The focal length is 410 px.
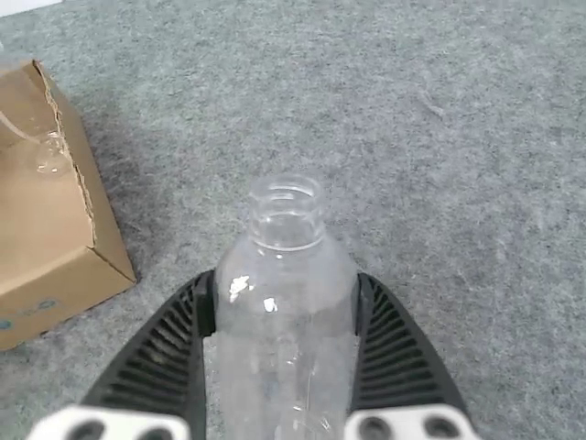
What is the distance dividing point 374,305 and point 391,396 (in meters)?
0.034

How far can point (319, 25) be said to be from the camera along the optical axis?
0.351 meters

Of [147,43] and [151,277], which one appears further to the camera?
[147,43]

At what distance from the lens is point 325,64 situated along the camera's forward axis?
12.91 inches

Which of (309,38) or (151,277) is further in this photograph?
(309,38)

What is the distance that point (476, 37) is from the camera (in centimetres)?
32.7

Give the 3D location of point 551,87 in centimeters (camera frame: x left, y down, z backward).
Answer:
(-17.9, -9.5, -29.6)

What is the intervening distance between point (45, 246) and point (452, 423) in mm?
276

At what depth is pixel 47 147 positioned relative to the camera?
12.13 inches

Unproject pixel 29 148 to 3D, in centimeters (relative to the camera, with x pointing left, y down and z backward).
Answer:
(20.4, -5.5, -31.0)

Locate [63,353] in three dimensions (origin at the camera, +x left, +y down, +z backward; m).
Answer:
(0.136, 0.075, -0.236)

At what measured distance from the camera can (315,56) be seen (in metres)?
0.334

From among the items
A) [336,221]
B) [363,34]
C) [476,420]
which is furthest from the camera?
[363,34]

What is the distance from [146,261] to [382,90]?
8.12 inches

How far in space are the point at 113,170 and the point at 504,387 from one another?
28.0 cm

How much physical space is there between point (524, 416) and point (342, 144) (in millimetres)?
190

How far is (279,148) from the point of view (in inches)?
11.49

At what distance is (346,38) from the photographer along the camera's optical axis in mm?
340

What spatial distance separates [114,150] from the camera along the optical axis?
0.305 metres

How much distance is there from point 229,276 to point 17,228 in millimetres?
227

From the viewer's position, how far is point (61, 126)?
24.5 cm

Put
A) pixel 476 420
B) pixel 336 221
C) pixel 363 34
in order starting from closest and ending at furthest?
pixel 476 420, pixel 336 221, pixel 363 34

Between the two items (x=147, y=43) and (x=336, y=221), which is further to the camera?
(x=147, y=43)
